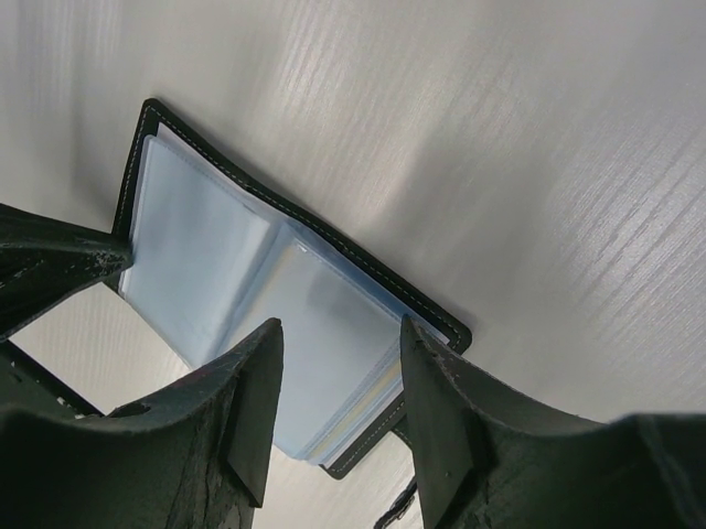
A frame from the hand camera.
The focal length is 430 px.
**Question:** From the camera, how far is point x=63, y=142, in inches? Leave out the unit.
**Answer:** 7.9

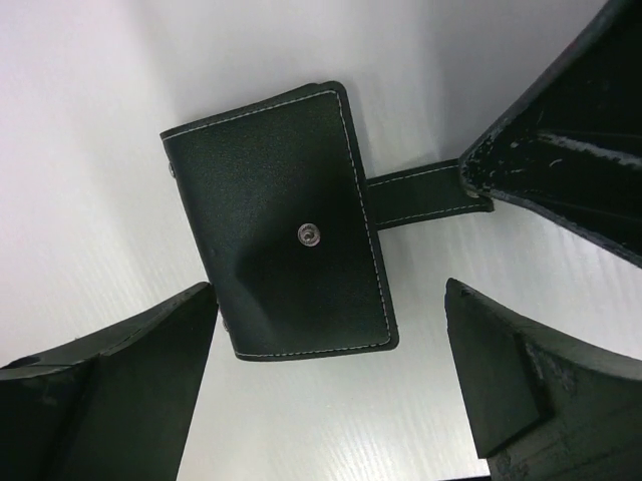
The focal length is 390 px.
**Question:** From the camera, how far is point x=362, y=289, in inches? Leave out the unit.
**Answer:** 6.0

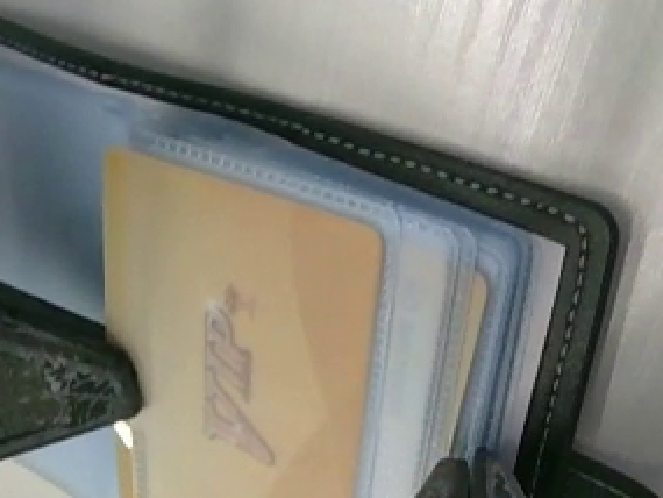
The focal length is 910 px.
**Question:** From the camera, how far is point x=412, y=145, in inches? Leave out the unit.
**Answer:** 5.7

